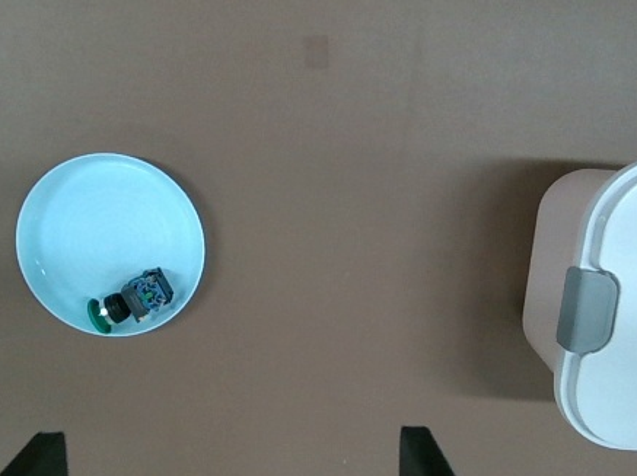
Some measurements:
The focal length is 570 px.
Which border of the frame, right or left, lies furthest from the component?
A: right
B: left
Answer:
A
If you counted objects on each side of the photo's vertical midline, which side's count, left or right, would include the component?
A: right
B: left
Answer:
B
